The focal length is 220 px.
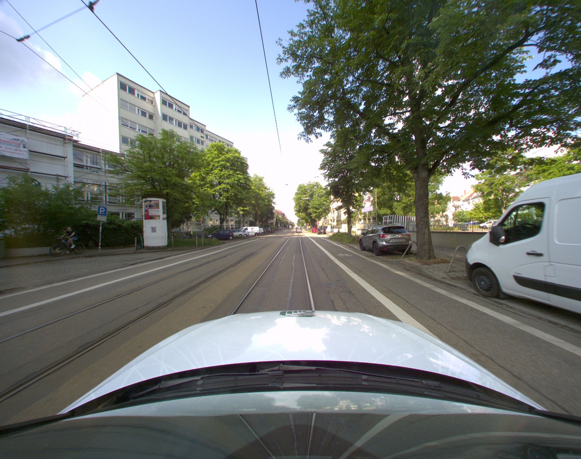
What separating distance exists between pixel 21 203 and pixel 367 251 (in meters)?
20.8

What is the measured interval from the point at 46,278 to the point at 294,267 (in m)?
8.80

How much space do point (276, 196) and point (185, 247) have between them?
1668 inches

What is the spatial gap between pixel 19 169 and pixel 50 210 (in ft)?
42.1

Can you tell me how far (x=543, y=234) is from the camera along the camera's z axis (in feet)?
12.1

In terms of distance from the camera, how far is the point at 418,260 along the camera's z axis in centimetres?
908

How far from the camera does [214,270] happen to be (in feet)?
27.4

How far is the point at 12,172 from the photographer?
2050cm

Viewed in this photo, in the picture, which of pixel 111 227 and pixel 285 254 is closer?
pixel 285 254

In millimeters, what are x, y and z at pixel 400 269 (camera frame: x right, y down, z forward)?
(4178, 1591, 8564)

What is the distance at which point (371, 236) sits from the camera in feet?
41.5

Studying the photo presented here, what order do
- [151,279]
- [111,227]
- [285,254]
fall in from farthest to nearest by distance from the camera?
[111,227]
[285,254]
[151,279]

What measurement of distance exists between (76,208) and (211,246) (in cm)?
1019

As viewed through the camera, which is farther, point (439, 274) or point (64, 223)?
point (64, 223)

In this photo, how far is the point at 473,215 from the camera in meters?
5.29

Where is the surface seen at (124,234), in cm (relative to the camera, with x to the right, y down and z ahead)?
(-1520, 60, 1938)

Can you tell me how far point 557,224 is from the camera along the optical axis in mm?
3484

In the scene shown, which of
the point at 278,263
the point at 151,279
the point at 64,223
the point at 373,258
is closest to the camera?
the point at 151,279

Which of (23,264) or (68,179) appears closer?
(23,264)

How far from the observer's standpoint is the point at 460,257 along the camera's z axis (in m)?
5.55

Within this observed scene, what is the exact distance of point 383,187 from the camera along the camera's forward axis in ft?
46.1

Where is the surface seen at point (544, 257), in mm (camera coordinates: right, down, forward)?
(4198, 479, 3652)

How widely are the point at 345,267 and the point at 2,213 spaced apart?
17745 millimetres
